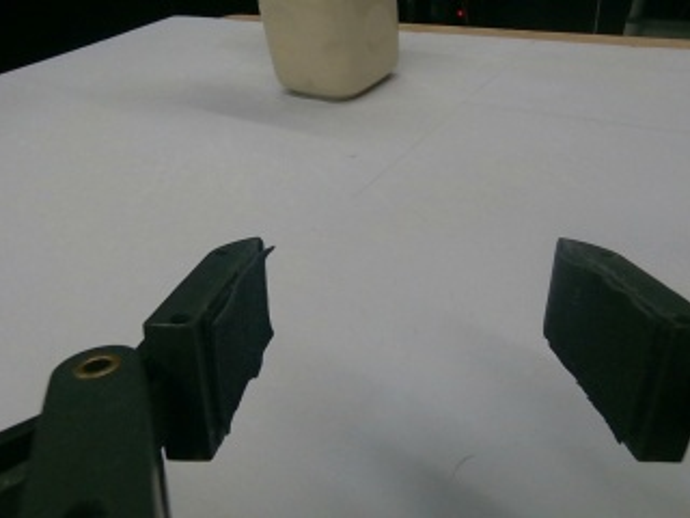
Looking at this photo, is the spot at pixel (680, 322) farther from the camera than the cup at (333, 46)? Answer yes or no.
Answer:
no
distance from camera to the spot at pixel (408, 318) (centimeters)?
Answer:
It's roughly 17.3 centimeters from the lens.
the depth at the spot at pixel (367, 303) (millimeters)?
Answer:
182 millimeters.
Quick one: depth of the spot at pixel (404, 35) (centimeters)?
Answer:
46.2 centimeters, roughly.
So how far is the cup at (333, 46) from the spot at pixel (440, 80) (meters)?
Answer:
Close to 0.090 meters.
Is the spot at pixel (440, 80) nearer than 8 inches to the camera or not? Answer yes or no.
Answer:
no
